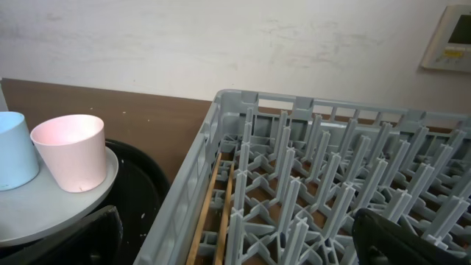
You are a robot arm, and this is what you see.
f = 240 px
How far left or right should I steer the arm to line up with the pink cup at <70, 150>? 18.6 centimetres left
The grey dishwasher rack at <332, 169> right of the gripper? Write 1 for yes and 0 for no. 1
After going 40 centimetres forward, am I still short of the pink cup at <70, 150>? Write 1 for yes and 0 for no. 0
